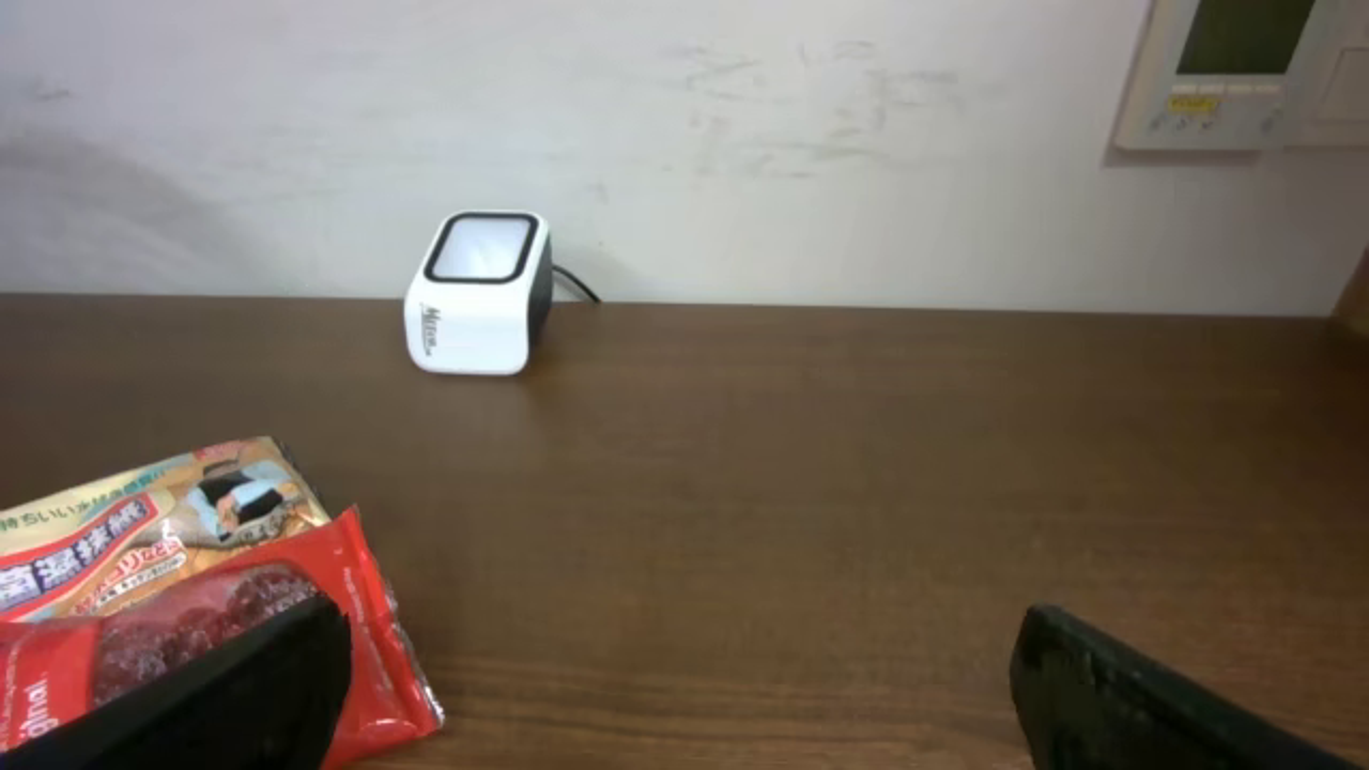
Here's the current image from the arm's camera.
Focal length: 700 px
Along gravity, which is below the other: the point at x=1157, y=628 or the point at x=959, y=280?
the point at x=1157, y=628
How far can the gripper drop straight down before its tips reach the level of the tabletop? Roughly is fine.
about 17 cm
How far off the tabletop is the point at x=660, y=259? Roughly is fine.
about 4 cm
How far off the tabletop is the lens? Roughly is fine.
about 25 cm
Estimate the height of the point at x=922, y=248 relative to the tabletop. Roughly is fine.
about 5 cm
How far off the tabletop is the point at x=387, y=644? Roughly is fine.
about 2 cm
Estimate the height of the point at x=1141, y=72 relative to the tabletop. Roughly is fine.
about 20 cm
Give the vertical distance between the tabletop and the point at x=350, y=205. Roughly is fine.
about 8 cm
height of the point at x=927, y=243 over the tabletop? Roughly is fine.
about 6 cm
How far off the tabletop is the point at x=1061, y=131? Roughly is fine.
about 15 cm
